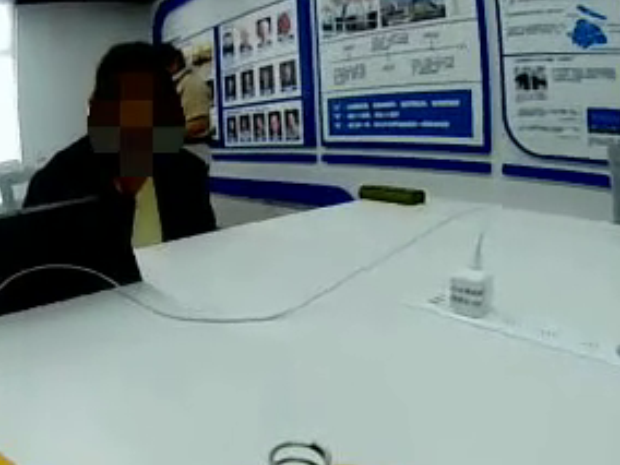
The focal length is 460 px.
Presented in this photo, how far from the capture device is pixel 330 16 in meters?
2.721

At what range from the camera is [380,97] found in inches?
102.05

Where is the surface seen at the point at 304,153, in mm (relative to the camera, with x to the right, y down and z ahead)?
(-37, -552, 3193)

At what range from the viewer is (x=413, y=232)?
76.9cm

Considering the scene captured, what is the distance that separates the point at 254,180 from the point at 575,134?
2506 mm

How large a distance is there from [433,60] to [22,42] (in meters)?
3.856

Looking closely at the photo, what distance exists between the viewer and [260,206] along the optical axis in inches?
146.03

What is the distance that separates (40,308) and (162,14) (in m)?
4.697

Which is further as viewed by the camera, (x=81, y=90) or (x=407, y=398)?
(x=81, y=90)

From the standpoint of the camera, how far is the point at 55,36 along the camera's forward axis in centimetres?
384.2

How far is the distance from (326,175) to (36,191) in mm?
2366

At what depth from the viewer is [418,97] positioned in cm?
240.7

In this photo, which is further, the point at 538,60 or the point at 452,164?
the point at 452,164

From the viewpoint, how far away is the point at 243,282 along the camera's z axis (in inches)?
21.56

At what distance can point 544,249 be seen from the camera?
63.4 cm

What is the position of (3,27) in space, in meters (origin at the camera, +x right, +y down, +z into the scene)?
(-2.971, -2.055, 3.427)

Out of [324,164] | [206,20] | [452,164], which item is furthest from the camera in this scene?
[206,20]

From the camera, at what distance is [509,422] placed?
253 mm

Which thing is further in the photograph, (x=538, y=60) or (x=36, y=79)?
(x=36, y=79)

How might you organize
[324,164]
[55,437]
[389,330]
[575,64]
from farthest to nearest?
[324,164] > [575,64] > [389,330] > [55,437]

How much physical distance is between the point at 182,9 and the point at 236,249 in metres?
4.136

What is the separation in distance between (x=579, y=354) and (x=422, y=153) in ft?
7.423

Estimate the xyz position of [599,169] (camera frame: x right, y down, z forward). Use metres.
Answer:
(1.301, -0.299, 1.762)
